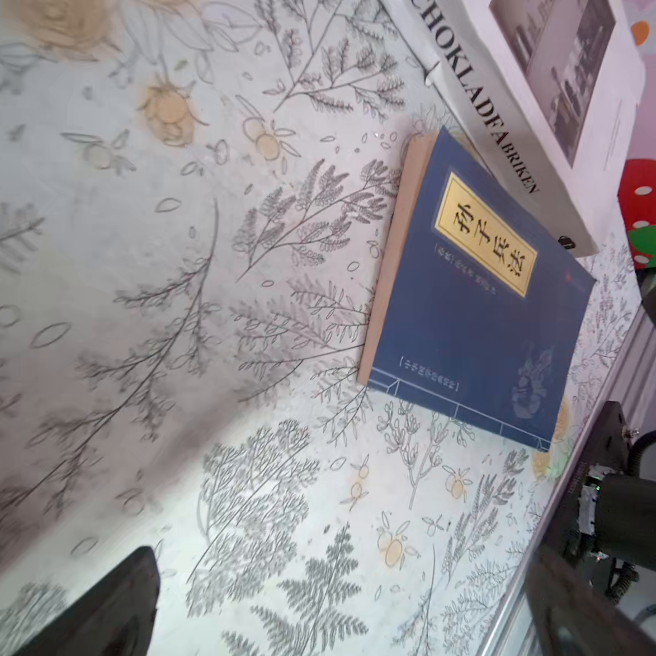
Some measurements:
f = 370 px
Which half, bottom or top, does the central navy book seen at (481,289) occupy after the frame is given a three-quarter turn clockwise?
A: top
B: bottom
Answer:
A: top
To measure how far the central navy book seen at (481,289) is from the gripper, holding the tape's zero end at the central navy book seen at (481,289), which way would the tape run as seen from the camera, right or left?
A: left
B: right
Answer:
A: left
